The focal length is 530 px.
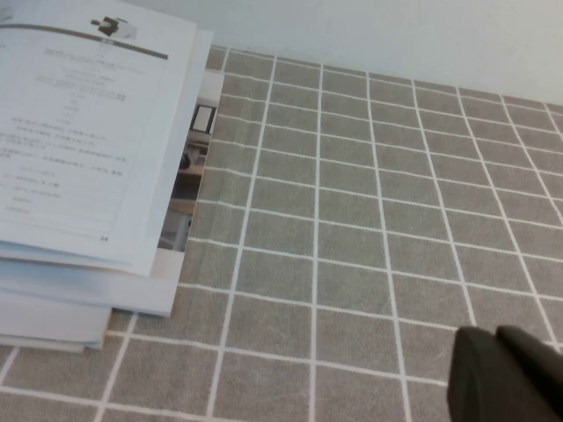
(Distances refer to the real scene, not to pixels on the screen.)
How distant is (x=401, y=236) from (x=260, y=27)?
27.8 cm

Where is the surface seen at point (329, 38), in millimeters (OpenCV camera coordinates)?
(50, -185, 539)

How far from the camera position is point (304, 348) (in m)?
0.293

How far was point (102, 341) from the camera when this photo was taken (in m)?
0.272

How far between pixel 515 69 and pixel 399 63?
0.121 metres

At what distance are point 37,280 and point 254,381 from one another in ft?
0.414

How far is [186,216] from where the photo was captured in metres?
0.345

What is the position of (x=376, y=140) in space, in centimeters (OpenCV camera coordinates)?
(8.4, -7.2, 46.5)

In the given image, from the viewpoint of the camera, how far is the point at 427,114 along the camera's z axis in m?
0.515

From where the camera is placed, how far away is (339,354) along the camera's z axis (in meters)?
0.294

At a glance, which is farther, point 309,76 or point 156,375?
point 309,76

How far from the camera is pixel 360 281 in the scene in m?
0.337

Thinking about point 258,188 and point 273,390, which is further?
point 258,188

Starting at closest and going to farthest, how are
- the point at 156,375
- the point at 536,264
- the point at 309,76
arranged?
1. the point at 156,375
2. the point at 536,264
3. the point at 309,76

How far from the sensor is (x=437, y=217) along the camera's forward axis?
40.0 centimetres

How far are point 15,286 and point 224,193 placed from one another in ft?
0.484

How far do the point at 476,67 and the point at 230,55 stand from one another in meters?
0.254

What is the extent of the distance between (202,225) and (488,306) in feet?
0.625

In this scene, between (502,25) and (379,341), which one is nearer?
(379,341)

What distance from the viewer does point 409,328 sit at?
0.317 meters

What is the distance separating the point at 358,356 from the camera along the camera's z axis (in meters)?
0.296

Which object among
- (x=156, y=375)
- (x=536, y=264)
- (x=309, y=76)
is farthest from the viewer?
(x=309, y=76)

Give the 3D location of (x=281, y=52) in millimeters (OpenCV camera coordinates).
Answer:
(1, -175, 549)
